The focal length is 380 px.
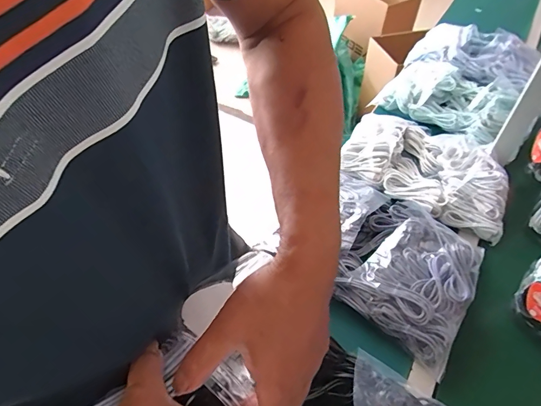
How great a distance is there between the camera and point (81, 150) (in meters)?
0.19

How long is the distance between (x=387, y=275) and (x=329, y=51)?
39.2 centimetres

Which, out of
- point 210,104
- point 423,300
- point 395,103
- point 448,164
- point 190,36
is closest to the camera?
point 190,36

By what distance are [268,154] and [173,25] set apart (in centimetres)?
14.7

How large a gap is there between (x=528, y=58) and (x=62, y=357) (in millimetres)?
1274

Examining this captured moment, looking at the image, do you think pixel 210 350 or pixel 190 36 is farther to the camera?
pixel 210 350

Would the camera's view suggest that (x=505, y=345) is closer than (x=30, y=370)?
No

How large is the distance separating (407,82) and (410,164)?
0.28 meters

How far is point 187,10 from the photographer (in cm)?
22.4

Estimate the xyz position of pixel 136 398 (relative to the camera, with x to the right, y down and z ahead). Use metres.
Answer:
(-0.096, 0.140, 0.280)

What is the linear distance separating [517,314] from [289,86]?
598 millimetres

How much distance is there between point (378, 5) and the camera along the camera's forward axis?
1.97 metres

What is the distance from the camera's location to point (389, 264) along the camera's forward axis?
2.017ft

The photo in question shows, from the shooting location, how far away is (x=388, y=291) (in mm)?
589

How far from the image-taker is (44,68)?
166 millimetres

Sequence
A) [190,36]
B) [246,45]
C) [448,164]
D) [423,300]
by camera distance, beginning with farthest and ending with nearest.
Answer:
[448,164]
[423,300]
[246,45]
[190,36]

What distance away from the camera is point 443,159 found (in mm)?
810

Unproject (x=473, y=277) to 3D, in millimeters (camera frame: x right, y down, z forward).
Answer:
(350, 129, 639)

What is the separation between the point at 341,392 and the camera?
0.53 m

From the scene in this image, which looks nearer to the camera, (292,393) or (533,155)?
(292,393)

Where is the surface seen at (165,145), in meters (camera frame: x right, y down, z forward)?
(-0.064, -0.035, 0.238)

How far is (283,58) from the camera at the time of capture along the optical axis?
0.33 meters

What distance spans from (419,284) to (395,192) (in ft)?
0.71
